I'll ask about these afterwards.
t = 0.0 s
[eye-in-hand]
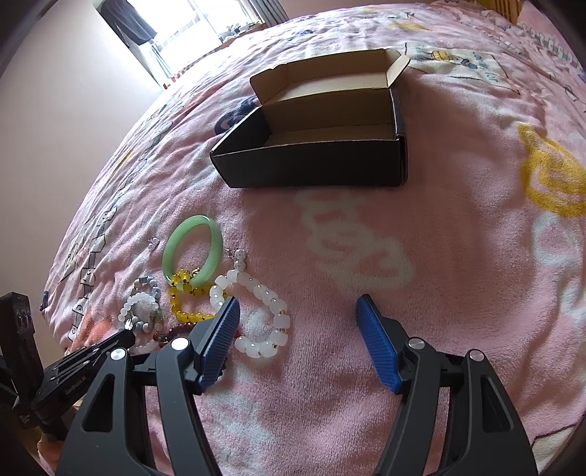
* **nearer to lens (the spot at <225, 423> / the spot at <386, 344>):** The spot at <386, 344>
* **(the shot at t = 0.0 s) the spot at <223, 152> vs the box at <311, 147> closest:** The box at <311, 147>
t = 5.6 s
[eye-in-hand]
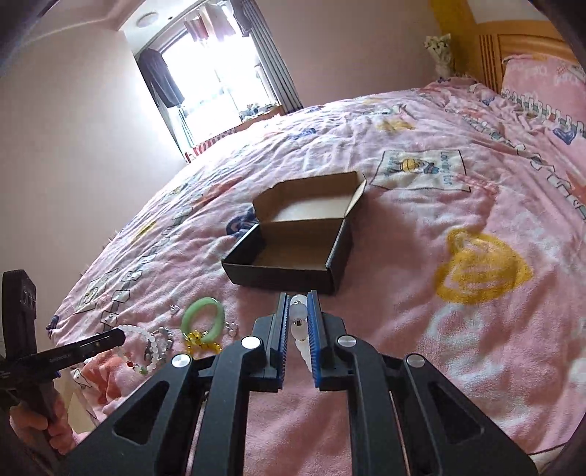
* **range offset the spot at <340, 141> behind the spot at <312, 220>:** 11.6 inches
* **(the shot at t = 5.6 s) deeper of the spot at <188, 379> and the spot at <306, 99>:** The spot at <306, 99>
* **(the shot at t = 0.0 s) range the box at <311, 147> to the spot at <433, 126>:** 4.9 inches
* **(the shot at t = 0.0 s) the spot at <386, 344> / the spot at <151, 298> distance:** 8.2 inches
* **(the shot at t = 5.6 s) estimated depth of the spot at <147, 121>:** 63.5 inches
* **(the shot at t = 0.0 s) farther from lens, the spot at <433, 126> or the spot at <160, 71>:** The spot at <160, 71>
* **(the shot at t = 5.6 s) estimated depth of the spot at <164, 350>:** 10.0 inches
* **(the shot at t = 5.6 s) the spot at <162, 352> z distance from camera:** 10.0 inches
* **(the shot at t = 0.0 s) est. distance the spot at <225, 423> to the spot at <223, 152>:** 8.3 inches
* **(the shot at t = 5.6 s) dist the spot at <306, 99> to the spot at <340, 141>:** 62.0 inches
